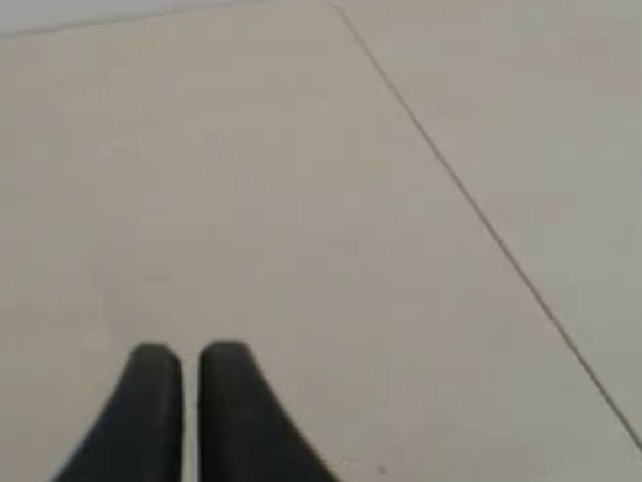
Prompt: Camera distance of the spot at pixel column 488, row 2 in cm? Round it.
Response: 79

Prompt: How far into the scene is the spot at pixel column 412, row 57, counting from the camera in cm? Round it.
Response: 73

Prompt: What's the depth to the spot at pixel column 381, row 55 in cm? Round it.
Response: 73

Prompt: What's the distance to the spot at pixel column 278, row 262 from the camera position in cm? Round it.
Response: 59

Prompt: What is the distance between the spot at pixel column 488, row 2 and the spot at pixel column 278, row 262, measured point to point in cm? Round it.
Response: 33

Prompt: Nearer to camera: the spot at pixel column 120, row 285, or the spot at pixel column 402, row 141?
Response: spot at pixel column 120, row 285

Prompt: The spot at pixel column 43, row 321 is how far from the camera in cm? Round it.
Response: 53

Prompt: How far do you reckon the spot at pixel column 412, row 57 is from the spot at pixel column 120, row 285 in cm? Round it.
Response: 30

